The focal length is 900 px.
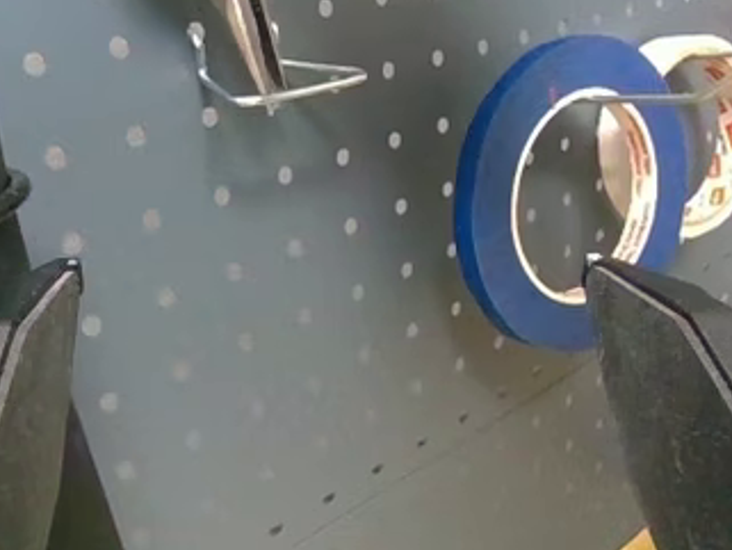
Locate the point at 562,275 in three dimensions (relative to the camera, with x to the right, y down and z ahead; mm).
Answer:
(87, 0, 409)

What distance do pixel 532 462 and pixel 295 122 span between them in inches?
8.73

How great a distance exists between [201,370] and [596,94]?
19.1cm

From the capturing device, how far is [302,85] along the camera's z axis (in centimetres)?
28.4

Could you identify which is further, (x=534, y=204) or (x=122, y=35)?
(x=534, y=204)

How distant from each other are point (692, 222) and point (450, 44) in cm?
19.4

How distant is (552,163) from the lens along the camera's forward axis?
0.39m

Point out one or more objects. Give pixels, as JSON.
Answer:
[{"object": "wire hook", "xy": [286, 81]}, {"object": "blue tape ring", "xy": [539, 195]}]

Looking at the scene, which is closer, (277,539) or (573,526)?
(277,539)

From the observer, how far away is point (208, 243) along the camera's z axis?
0.893 feet

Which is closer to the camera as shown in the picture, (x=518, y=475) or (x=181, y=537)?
(x=181, y=537)

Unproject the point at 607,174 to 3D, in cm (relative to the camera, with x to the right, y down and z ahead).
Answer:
(10.8, -4.5, 41.1)

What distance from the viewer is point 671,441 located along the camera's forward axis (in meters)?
0.11

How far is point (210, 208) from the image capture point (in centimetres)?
27.0

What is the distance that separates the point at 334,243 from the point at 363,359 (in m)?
0.05

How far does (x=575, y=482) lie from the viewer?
1.507ft

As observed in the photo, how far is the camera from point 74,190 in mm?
238

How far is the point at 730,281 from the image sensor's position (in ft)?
1.75
